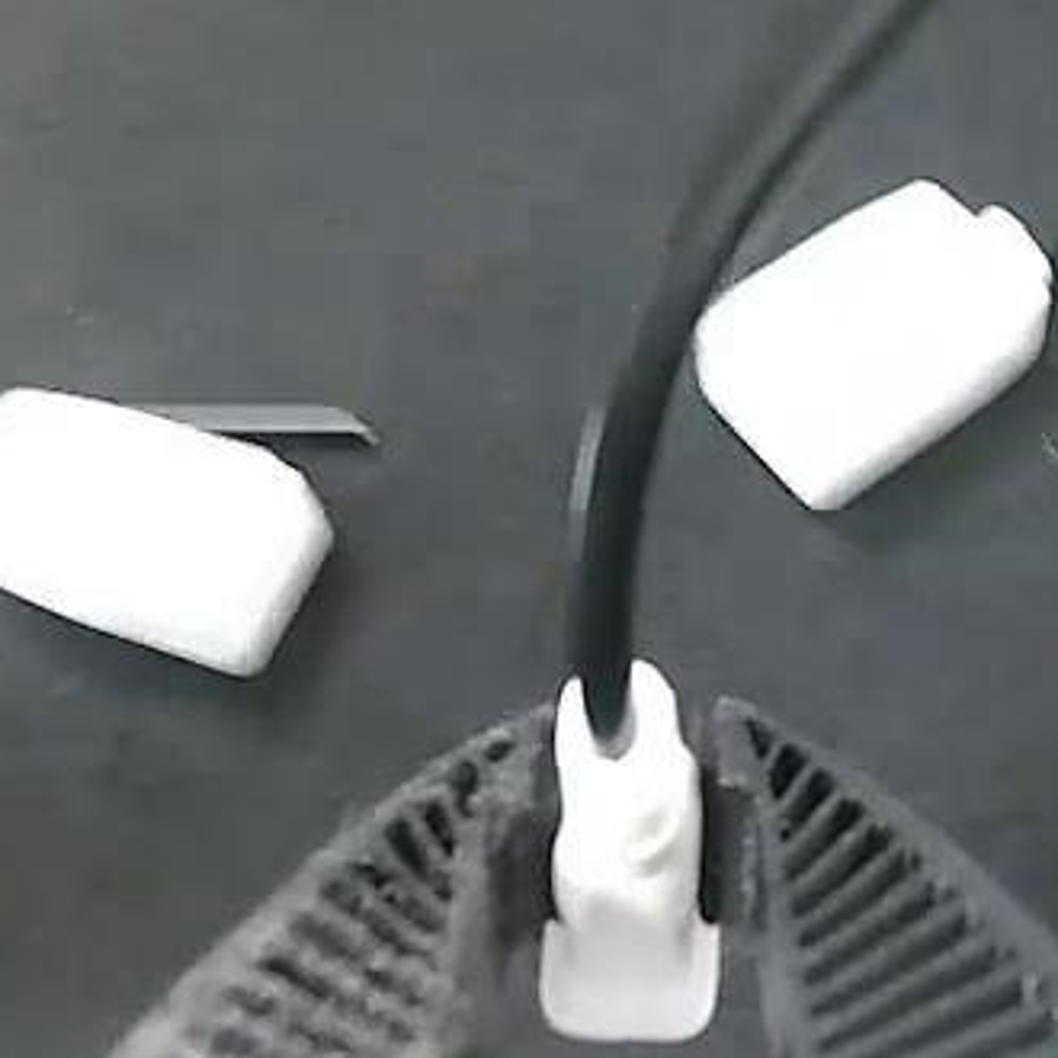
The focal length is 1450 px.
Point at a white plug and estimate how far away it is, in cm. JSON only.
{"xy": [629, 912], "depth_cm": 12.1}
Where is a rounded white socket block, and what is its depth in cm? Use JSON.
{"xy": [873, 344], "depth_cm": 22.1}
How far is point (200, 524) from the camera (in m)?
0.21
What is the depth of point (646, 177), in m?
0.26
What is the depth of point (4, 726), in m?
0.22
